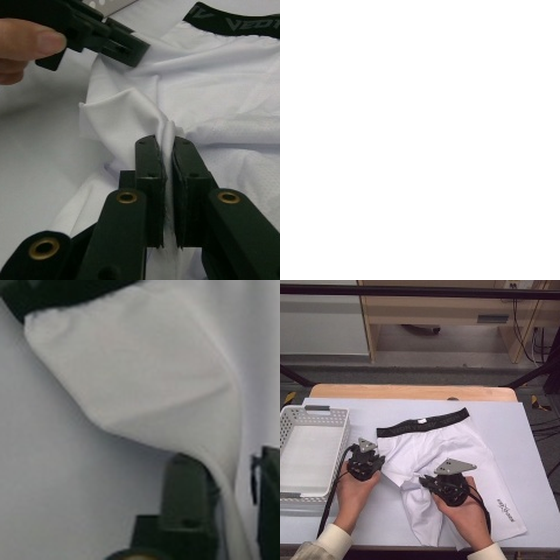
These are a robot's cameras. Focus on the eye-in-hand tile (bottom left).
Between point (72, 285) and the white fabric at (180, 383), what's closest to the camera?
the white fabric at (180, 383)
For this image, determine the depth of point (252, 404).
approx. 5.6 in
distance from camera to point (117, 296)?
approx. 6.9 in
